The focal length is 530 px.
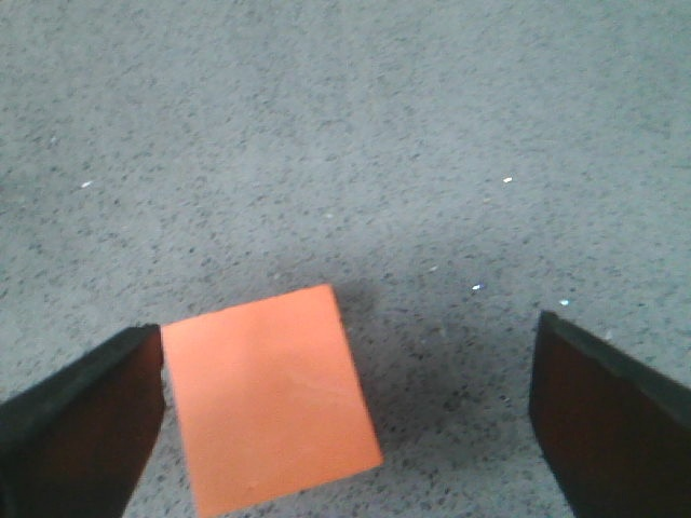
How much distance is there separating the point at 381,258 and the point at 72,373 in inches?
7.39

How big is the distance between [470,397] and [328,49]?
20.9 cm

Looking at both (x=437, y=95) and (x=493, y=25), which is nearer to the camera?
(x=437, y=95)

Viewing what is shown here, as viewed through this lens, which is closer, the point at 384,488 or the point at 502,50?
the point at 384,488

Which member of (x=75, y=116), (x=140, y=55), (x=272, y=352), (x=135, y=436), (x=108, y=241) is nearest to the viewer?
(x=135, y=436)

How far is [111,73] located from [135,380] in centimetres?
24.8

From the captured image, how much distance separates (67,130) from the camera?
276mm

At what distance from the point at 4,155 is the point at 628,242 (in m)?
0.32

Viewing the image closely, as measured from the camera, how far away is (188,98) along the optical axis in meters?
0.29

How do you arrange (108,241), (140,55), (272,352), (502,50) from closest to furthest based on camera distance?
(272,352) < (108,241) < (140,55) < (502,50)

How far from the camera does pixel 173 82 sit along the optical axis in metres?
0.29

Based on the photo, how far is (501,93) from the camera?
31.0cm

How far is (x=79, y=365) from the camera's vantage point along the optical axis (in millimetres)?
85

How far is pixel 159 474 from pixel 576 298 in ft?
0.66

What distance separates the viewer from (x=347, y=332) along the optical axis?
0.24m

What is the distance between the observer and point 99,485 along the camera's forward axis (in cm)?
8.2

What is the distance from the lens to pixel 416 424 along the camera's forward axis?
22.9 cm

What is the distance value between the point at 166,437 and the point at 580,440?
0.18 meters

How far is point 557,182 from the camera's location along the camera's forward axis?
0.939 feet

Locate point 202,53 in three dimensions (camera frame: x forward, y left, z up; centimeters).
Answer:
(30.5, 8.2, 10.4)

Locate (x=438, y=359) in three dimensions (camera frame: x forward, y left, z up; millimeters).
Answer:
(241, -42, -57)

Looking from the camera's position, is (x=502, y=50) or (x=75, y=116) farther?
(x=502, y=50)

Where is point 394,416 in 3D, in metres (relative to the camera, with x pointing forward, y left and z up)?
(0.229, -0.021, -0.078)
